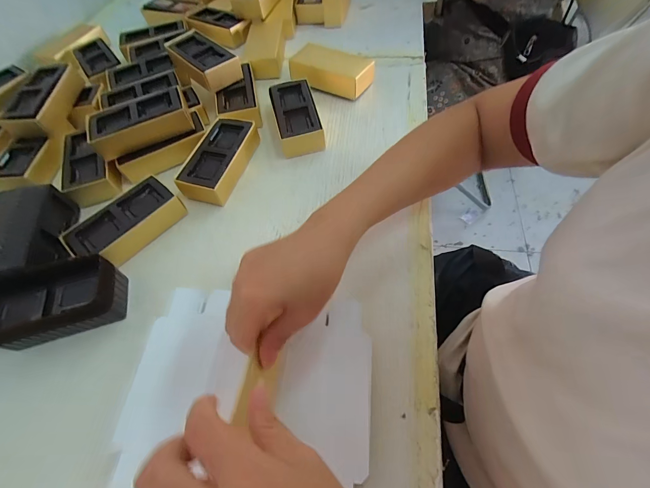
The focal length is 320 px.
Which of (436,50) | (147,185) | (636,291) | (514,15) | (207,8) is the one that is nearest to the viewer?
(636,291)

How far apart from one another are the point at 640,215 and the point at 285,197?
0.989 feet

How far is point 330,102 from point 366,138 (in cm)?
9.1

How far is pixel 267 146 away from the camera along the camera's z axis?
420 millimetres

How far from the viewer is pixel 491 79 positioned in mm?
718

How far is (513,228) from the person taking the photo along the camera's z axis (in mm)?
1162

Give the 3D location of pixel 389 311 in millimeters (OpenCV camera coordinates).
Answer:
(60, 63, 297)

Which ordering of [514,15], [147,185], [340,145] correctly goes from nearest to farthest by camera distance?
[147,185], [340,145], [514,15]

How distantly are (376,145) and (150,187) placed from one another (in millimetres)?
279

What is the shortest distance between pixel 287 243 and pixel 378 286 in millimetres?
119

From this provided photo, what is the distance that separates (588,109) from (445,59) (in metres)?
0.716

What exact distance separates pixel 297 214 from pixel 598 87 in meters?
0.270

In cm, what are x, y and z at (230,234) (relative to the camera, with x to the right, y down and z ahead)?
(-11.0, -1.1, 36.9)

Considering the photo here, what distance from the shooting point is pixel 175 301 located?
29.6 cm

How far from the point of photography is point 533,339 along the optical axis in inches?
9.42

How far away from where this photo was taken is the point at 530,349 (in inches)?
9.53

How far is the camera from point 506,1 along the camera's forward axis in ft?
2.127

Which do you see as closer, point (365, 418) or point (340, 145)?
point (365, 418)

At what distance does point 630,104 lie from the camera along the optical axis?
0.195m

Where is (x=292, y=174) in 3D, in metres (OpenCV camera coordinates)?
(-0.040, -0.087, 0.392)

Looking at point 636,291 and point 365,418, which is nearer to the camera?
point 636,291

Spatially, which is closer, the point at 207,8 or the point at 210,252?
the point at 210,252

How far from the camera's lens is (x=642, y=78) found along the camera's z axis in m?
0.186
